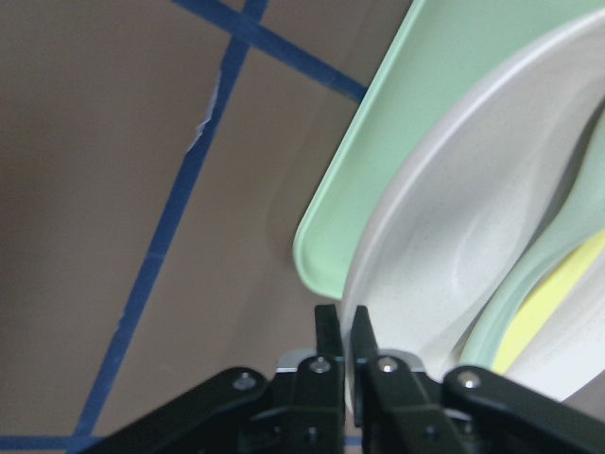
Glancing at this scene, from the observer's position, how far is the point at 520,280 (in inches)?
7.55

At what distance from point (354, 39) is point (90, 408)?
0.246m

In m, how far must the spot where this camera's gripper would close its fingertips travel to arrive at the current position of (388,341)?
0.032

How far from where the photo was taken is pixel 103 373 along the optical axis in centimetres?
24.0

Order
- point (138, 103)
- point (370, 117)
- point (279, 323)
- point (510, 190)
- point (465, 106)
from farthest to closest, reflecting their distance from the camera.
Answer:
point (279, 323), point (370, 117), point (138, 103), point (510, 190), point (465, 106)

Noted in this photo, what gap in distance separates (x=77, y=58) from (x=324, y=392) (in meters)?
0.165

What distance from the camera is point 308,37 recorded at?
21.7 centimetres

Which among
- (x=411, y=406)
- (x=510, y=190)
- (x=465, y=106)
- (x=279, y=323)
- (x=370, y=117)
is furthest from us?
(x=279, y=323)

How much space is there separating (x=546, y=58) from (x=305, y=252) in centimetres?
16.0

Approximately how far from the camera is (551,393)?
0.228m

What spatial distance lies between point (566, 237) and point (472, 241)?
0.042 metres

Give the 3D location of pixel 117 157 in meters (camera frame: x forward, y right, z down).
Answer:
(0.201, -0.088, -0.031)

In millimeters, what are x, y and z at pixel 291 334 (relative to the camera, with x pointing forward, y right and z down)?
(287, -12, 71)

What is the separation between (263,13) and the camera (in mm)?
203

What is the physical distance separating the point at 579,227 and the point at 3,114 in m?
0.237

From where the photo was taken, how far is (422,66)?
25.0cm

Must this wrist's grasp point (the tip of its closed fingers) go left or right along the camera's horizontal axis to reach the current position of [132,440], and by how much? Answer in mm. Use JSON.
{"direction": "left", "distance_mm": 46}

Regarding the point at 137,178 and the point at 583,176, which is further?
the point at 137,178

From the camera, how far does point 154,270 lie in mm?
230

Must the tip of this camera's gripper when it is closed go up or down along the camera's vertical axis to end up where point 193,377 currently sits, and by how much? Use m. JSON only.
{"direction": "down", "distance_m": 0.054}

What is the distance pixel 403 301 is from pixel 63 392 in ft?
0.615

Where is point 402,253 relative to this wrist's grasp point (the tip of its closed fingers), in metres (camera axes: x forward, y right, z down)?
(0.004, 0.022, -0.028)

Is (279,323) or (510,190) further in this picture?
(279,323)

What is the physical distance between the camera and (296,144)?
0.774ft

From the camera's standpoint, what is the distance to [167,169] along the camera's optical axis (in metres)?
0.212

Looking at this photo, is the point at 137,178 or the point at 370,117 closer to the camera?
the point at 137,178

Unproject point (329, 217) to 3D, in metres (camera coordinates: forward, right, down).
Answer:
(0.263, 0.011, -0.005)
